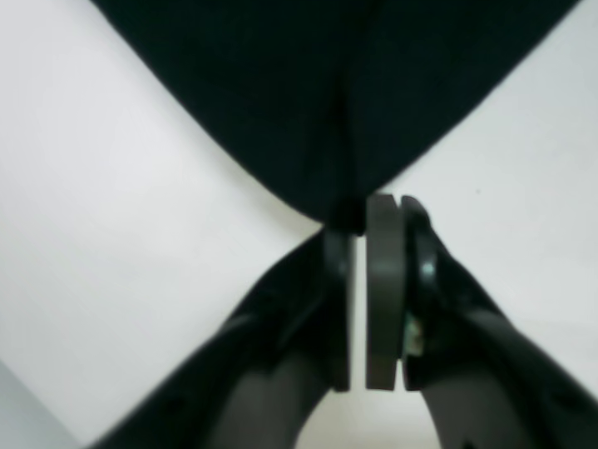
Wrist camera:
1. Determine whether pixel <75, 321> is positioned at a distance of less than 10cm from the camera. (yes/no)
no
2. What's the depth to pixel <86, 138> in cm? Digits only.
24.5
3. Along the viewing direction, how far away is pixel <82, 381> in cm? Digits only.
37.7
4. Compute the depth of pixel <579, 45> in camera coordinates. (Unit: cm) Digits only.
11.2
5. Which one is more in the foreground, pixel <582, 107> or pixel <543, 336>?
pixel <582, 107>
